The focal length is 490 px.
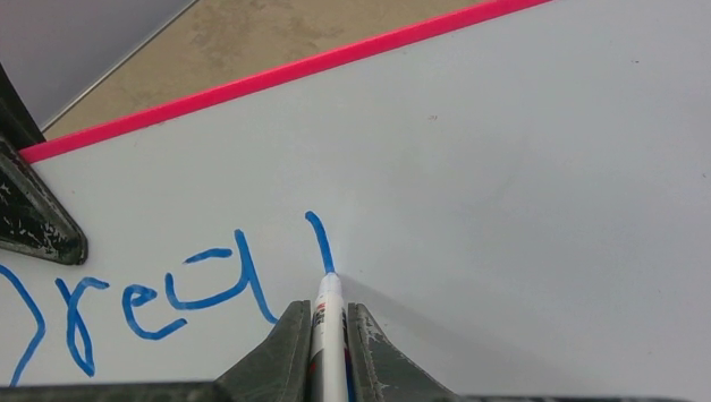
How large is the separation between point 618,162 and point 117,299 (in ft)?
0.62

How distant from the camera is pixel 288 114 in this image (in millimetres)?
169

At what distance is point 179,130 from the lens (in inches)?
6.72

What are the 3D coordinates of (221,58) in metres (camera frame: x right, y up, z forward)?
(-0.151, 0.160, 0.556)

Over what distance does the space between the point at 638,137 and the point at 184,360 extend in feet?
0.61

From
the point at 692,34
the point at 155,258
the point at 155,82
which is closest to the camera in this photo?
the point at 692,34

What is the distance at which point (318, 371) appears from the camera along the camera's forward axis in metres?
0.10

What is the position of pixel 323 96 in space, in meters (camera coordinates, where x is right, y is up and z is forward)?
(-0.011, 0.035, 0.167)

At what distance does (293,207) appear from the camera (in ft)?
0.58

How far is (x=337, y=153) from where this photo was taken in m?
0.17

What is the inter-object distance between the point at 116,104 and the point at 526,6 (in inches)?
20.37

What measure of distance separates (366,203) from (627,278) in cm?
9.8

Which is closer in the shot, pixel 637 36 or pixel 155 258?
pixel 637 36

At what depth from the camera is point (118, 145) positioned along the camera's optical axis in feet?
0.56

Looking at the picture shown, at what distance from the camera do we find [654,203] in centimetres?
17.2

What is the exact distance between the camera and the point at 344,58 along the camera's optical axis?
16.4 centimetres

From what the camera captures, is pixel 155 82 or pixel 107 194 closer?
pixel 107 194

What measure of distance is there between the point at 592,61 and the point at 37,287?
21.7 centimetres

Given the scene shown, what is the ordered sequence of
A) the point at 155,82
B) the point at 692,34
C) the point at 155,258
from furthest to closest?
1. the point at 155,82
2. the point at 155,258
3. the point at 692,34

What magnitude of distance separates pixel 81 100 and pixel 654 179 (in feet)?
1.99

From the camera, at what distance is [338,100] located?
0.548 ft

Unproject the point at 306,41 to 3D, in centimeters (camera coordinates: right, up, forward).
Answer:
(-5.3, 17.1, 53.7)

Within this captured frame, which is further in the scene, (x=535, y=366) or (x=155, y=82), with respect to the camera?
(x=155, y=82)
